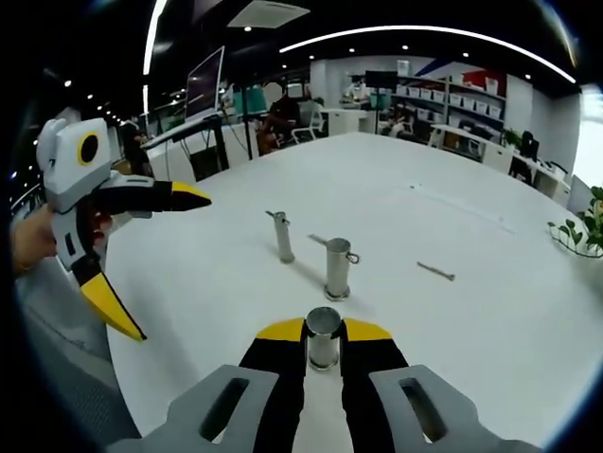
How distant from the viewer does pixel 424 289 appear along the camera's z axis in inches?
6.99

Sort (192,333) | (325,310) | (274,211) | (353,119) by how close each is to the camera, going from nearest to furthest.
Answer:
(325,310) < (192,333) < (274,211) < (353,119)

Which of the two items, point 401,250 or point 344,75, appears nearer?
point 401,250

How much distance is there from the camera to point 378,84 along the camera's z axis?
287.5cm

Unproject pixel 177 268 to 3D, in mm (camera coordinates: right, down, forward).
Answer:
(-171, 56, 233)

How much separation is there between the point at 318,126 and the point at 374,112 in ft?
4.012

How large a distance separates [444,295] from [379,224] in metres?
0.143

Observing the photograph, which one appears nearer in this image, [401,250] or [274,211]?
[401,250]

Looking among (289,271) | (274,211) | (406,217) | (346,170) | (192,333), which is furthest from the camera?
(346,170)

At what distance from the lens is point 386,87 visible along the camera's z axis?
2.818 m

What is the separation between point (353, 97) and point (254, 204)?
4.827 metres

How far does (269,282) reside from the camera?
0.209 metres

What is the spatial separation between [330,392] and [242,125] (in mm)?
2117

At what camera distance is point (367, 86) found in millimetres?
2999

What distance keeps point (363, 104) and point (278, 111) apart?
2.766 metres

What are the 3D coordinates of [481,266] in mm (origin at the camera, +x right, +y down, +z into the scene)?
(239, 53, 183)

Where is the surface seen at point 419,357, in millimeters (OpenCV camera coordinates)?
(98, 111, 120)

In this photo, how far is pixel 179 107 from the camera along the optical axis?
3.636m

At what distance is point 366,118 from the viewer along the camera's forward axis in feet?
11.005

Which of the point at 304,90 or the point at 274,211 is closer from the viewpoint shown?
the point at 274,211

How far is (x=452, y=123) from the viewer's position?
3.197 meters

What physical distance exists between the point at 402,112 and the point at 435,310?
4.878 metres

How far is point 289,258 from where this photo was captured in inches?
9.02
